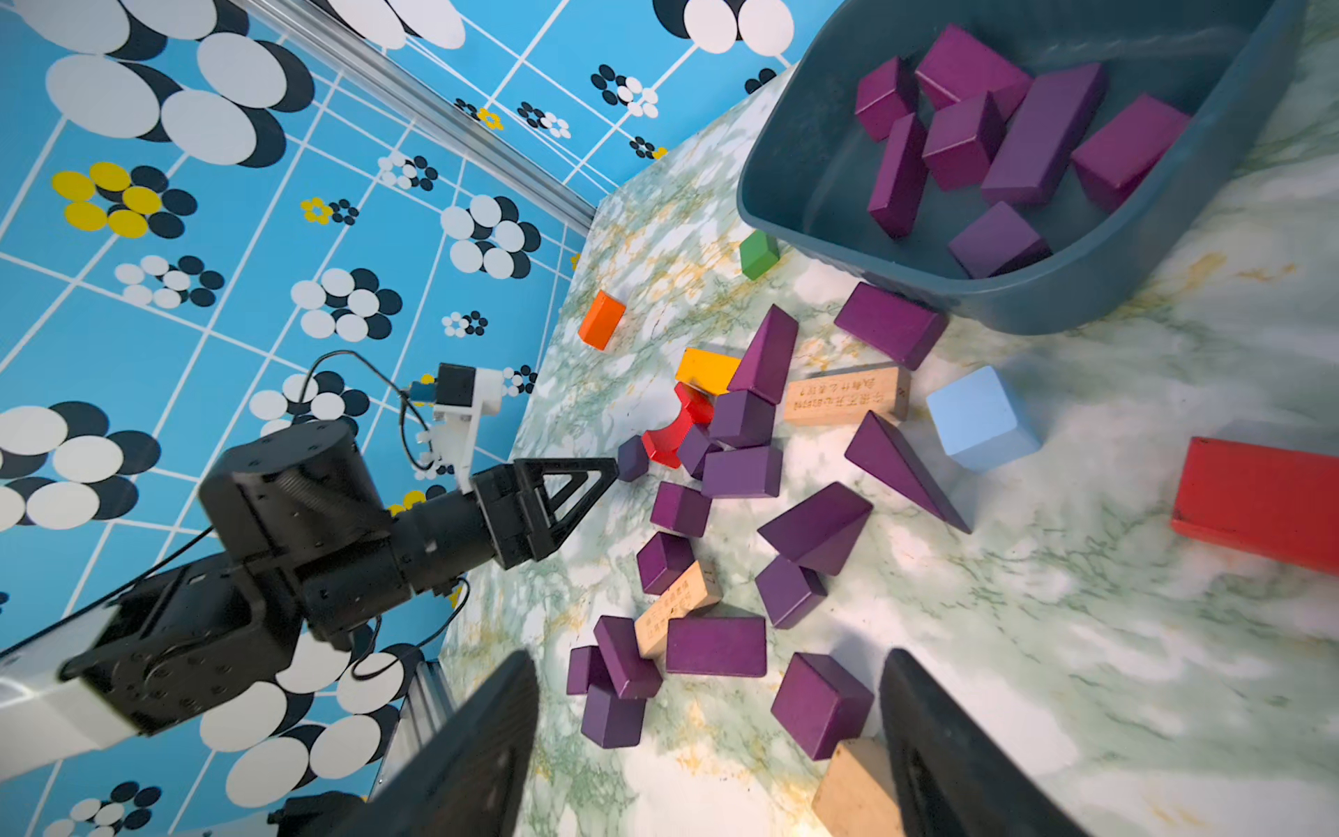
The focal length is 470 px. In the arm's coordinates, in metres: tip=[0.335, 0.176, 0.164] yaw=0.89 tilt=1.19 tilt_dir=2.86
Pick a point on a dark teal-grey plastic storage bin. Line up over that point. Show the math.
Dark teal-grey plastic storage bin: pixel (1052, 301)
Where the gripper would land: (969, 703)
Gap right in the image: about 0.079 m
Gap up in the image: about 0.122 m
Image right, in the arm's axes = (cos(yaw), sin(yaw)) = (cos(0.89), sin(0.89)) = (0.629, 0.777)
Image up, in the arm's axes = (-sin(yaw), cos(yaw)) = (-0.777, 0.629)
Move = gap right * image right + gap up * image up = 0.079 * (0.629, 0.777) + 0.122 * (-0.777, 0.629) = (-0.045, 0.138) m
Goal = tip + move = (0.335, 0.176) + (-0.045, 0.138) = (0.290, 0.314) m
Distance to move = sqrt((-0.045)^2 + 0.138^2) = 0.145 m
Lined up to begin with (within 0.02 m)? 0.145 >= 0.02, so no
